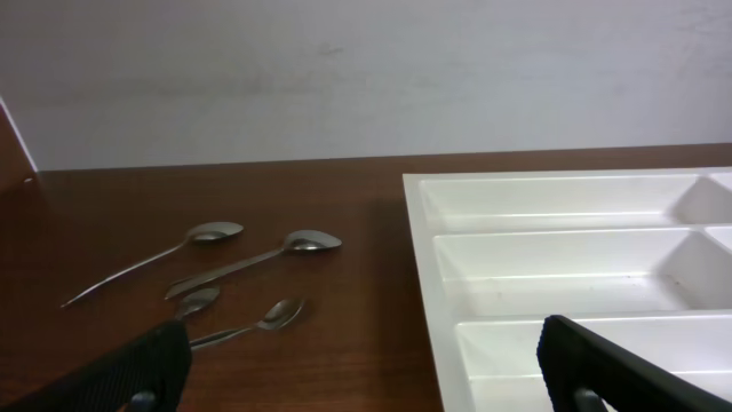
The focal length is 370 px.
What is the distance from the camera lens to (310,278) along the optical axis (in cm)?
36.3

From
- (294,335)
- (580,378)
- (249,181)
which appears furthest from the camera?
(249,181)

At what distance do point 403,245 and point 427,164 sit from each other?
225mm

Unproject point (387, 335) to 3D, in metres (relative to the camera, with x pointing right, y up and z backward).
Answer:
(0.016, -0.104, -0.300)

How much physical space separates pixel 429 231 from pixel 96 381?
0.29m

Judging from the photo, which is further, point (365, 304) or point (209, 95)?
point (209, 95)

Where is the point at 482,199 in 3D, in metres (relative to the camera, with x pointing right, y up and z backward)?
(0.132, 0.008, -0.427)

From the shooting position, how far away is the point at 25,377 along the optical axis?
0.908 feet

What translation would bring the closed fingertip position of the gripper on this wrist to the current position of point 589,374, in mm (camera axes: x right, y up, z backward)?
(47, -1, 20)

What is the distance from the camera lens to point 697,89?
58.6 centimetres

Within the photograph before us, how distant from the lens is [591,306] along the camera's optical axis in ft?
1.04

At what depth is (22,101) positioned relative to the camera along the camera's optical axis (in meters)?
0.57

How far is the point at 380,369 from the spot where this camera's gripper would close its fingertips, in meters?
0.20

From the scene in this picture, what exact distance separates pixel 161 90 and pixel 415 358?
0.54 metres

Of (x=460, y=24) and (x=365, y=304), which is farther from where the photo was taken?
(x=460, y=24)

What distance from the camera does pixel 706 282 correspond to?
0.32 meters

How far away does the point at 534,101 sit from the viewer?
59.0 cm

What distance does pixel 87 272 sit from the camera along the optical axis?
381 millimetres

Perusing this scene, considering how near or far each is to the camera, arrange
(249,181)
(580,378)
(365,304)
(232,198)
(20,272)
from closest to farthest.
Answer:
1. (580,378)
2. (365,304)
3. (20,272)
4. (232,198)
5. (249,181)

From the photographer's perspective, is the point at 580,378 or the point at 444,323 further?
the point at 444,323

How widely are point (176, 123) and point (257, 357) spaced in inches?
17.93

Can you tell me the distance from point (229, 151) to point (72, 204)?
0.746 ft

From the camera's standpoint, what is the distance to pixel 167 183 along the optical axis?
0.56m

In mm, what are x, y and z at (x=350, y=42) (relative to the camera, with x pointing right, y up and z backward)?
(-25, 241, -545)

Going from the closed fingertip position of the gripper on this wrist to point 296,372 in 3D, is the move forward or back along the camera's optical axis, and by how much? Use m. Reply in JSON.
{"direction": "forward", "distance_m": 0.178}

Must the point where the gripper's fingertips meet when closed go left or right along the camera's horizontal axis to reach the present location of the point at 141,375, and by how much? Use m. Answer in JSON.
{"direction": "left", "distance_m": 0.046}

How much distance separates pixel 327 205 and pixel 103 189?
1.154ft
